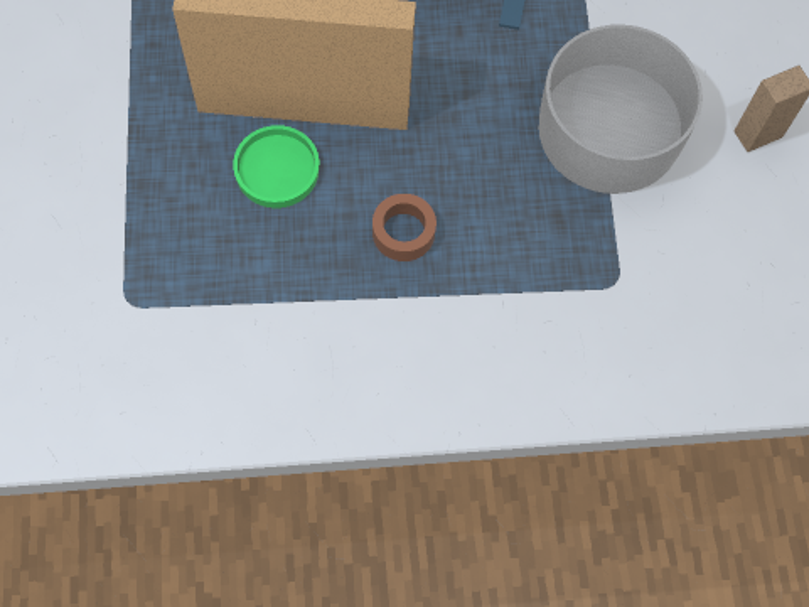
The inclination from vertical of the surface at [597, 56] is 3 degrees.
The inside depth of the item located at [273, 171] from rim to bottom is 1 centimetre.
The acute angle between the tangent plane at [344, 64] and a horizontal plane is 90 degrees.
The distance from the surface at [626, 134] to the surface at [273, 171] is 28 centimetres.
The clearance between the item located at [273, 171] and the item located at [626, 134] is 17 centimetres.
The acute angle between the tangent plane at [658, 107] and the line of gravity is 90 degrees.
